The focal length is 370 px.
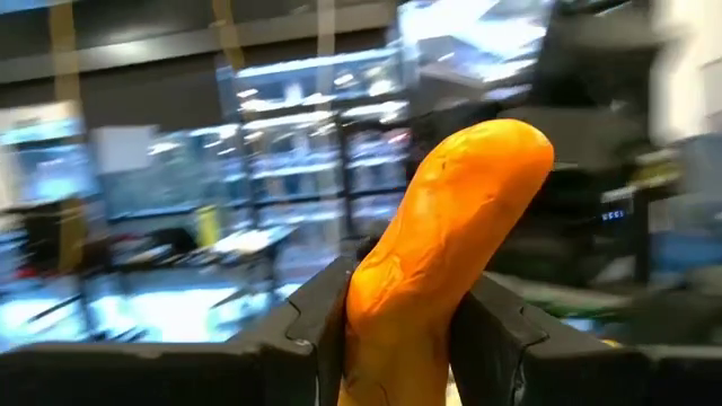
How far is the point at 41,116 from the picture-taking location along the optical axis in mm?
3043

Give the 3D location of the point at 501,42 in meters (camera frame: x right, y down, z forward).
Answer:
(1.179, -1.417, 3.124)

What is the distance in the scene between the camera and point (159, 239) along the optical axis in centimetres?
223.8

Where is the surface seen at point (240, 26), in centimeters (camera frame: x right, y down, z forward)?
(-104.0, -151.9, 305.4)

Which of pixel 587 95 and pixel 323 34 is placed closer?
pixel 587 95

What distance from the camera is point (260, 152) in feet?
10.882

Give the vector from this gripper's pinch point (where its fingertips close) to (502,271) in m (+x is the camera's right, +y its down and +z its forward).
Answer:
(0.064, 0.015, 0.086)

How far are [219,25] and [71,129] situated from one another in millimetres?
1540

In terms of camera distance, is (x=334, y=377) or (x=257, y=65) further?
(x=257, y=65)

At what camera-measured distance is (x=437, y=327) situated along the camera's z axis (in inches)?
3.06

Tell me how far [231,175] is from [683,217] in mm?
3322

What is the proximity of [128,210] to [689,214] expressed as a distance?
13.924 ft

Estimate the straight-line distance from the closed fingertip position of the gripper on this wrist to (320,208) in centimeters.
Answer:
330.9

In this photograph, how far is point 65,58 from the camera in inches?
120.70

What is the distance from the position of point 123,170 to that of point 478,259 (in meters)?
3.758

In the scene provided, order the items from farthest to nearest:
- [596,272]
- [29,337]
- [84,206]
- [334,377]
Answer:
[29,337]
[84,206]
[596,272]
[334,377]

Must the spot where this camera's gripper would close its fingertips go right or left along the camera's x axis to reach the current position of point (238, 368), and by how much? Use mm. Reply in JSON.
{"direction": "left", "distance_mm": 22}

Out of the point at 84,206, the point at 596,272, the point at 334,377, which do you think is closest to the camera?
the point at 334,377

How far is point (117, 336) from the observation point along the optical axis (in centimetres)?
276.4

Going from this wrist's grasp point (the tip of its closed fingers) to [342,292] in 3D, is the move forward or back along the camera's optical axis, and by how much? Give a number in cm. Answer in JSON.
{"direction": "back", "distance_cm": 3.0}

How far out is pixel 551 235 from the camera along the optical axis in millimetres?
185

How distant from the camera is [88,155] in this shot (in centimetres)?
311.1

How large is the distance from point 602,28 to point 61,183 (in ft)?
13.199

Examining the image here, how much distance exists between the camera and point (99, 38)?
3049 millimetres

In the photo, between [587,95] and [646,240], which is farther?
[646,240]

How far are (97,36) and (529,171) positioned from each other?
13.167 feet

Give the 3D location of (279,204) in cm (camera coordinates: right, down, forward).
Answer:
(-79.0, -2.0, 339.0)
